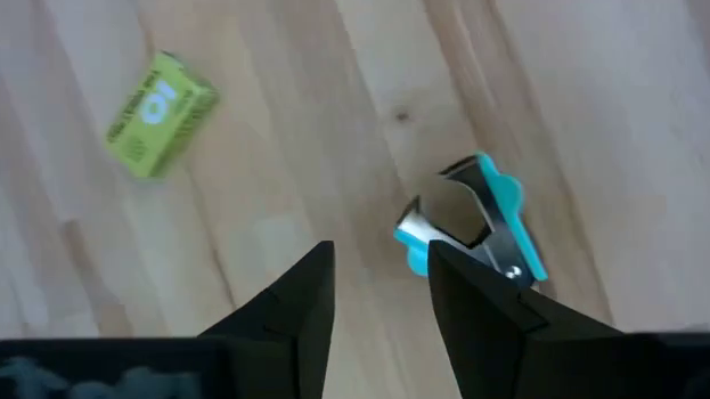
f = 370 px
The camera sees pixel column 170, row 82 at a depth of 155 mm.
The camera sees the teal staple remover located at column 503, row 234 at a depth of 125 mm.
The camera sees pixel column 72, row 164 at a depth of 185 mm.
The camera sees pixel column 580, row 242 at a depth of 137 mm.
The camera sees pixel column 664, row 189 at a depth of 130 mm.
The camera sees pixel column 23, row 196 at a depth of 194 mm.
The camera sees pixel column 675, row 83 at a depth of 125 mm.
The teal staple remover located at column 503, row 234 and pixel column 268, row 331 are 92 mm apart.
